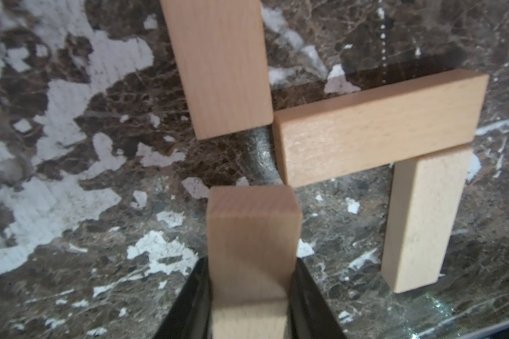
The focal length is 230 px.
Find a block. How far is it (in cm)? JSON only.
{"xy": [338, 136], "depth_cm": 9.3}
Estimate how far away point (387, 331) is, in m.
0.185
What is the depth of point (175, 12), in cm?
6.7
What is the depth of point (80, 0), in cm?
7.5
